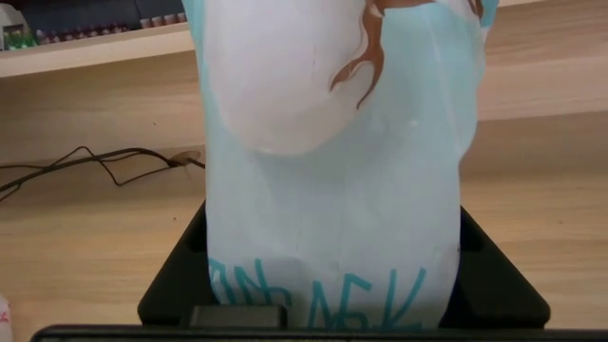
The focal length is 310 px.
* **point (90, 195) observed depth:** 41.6 cm.
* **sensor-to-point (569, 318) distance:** 20.0 cm.
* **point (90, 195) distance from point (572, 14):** 62.6 cm.
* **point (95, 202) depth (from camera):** 39.9 cm.
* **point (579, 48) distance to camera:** 37.2 cm.
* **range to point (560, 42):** 36.9 cm.
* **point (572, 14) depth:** 35.2 cm.
